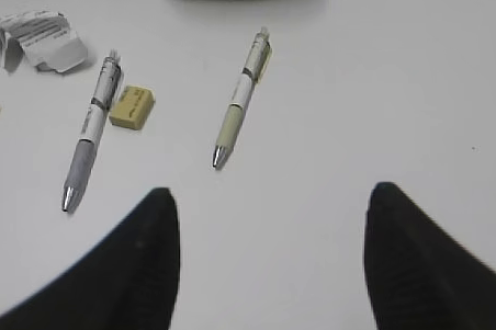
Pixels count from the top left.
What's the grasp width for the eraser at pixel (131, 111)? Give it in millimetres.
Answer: 24 millimetres.
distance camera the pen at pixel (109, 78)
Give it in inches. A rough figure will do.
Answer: 17 inches.
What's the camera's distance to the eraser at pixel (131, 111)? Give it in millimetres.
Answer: 401 millimetres.
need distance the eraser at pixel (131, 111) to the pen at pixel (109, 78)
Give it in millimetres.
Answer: 41 millimetres.
